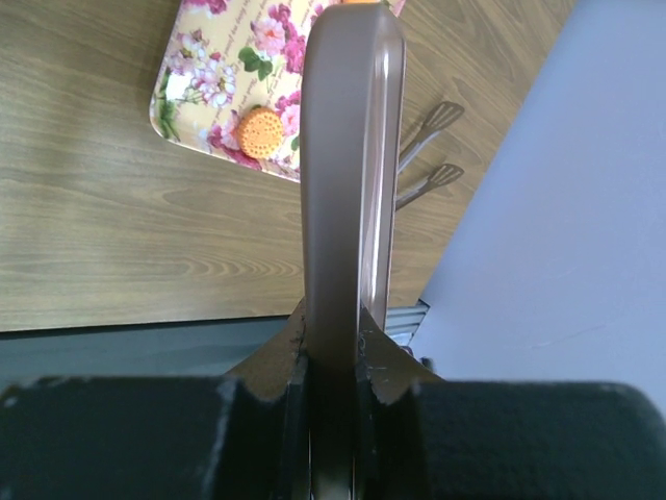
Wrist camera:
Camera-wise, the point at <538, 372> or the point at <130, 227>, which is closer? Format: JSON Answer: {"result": "point at <130, 227>"}
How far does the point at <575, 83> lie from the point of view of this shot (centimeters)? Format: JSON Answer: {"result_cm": 76.1}
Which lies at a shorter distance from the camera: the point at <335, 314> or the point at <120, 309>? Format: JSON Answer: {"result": "point at <335, 314>"}
